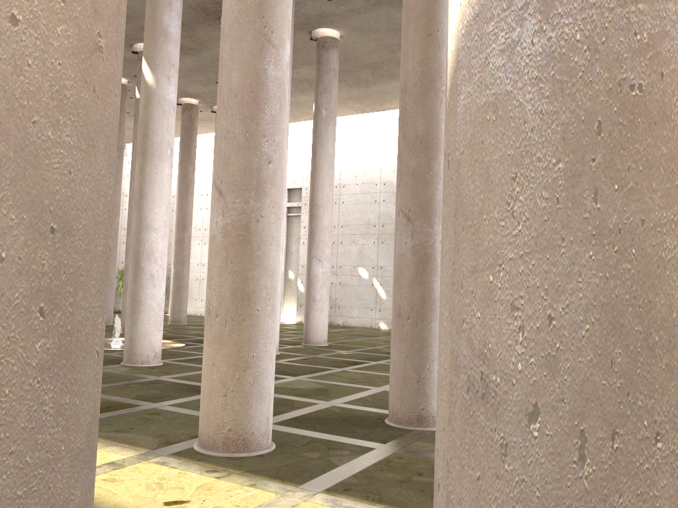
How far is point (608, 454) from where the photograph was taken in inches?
58.0

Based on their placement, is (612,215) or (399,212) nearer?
(612,215)

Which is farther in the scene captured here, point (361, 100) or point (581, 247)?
point (361, 100)

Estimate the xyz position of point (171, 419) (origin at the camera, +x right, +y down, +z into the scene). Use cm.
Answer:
(-218, 216, 767)

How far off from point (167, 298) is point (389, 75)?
20.4m

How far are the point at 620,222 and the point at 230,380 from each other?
5.18 meters

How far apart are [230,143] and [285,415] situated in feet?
12.8

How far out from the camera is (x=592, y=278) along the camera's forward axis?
4.95 feet

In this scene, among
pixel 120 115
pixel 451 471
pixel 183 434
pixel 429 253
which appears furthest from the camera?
pixel 120 115

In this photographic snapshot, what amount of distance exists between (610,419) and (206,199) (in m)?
35.1

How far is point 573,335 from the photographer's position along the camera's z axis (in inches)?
59.6

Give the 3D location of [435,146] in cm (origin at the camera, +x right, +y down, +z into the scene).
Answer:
(130, -145, 789)

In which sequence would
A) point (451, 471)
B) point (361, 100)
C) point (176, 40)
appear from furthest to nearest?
1. point (361, 100)
2. point (176, 40)
3. point (451, 471)

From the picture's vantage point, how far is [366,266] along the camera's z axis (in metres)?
29.6

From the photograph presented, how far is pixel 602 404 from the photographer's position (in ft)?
4.87

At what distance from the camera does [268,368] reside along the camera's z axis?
20.8ft

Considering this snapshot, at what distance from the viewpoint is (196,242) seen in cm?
3535

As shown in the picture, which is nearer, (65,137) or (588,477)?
(588,477)

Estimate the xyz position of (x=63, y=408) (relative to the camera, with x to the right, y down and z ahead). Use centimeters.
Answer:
(-89, 50, 189)

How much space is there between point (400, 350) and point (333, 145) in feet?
41.9

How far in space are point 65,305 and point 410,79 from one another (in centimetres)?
694

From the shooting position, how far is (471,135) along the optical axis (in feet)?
5.73

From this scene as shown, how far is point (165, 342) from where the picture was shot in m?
18.1
